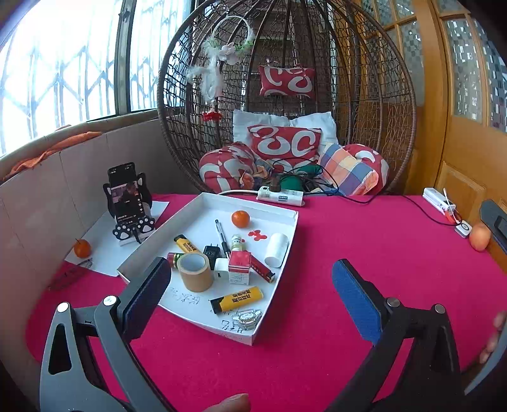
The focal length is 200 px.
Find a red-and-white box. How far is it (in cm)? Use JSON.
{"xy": [239, 267], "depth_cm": 28.4}
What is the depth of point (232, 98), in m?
0.950
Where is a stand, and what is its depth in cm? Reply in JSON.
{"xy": [120, 232], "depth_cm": 36.3}
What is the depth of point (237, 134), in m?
0.956
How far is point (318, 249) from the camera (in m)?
0.382
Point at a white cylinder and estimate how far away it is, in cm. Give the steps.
Position in the image: (276, 249)
Edge pixels: (266, 247), (286, 253)
Size in the image = √((286 - 266)² + (253 - 247)²) = 21 px
True size ≈ 3.6 cm
Distance from the camera = focal length · true size / size in the image = 200 · 3.6 / 21 = 34.3 cm
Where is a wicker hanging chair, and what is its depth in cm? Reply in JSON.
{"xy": [285, 95], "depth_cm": 96.9}
